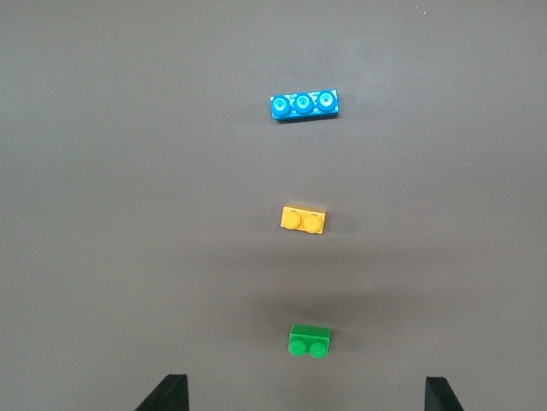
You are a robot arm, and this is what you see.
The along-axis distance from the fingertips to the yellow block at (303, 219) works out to 436 millimetres.
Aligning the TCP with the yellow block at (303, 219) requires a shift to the left.
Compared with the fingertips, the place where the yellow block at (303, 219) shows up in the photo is higher.
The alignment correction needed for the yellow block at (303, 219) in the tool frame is 36 millimetres left and 44 millimetres up.
